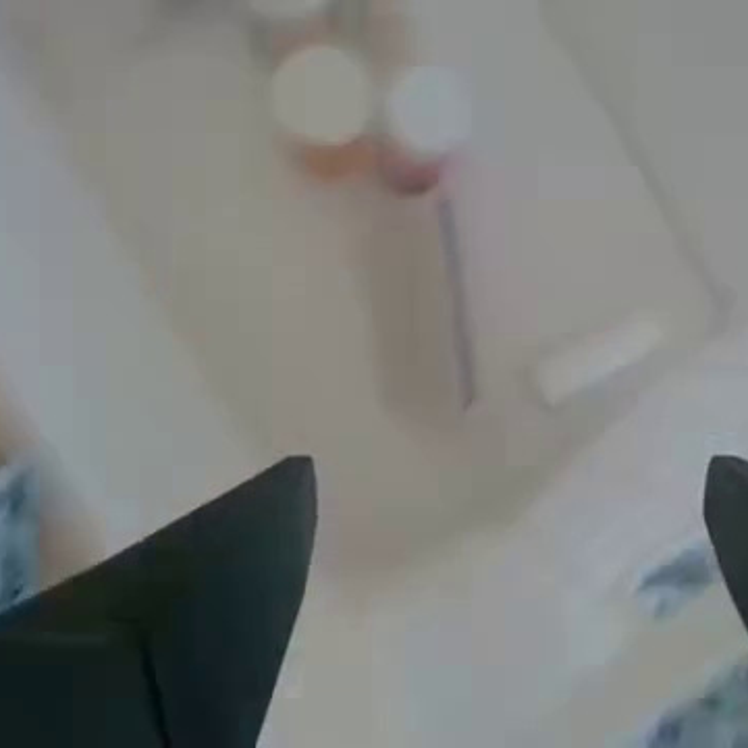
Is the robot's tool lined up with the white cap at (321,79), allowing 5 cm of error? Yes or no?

No.

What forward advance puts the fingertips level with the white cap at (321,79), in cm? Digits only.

25

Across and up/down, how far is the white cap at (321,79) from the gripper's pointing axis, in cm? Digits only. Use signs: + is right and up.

[-6, 7]

